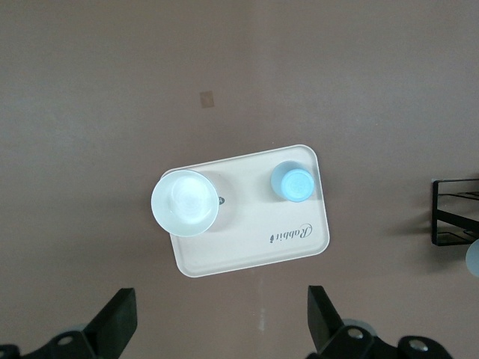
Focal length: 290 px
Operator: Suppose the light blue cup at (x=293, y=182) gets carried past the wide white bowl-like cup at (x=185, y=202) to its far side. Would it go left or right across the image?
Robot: Left
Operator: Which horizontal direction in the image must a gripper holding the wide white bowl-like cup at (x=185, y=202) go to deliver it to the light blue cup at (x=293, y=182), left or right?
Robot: Right
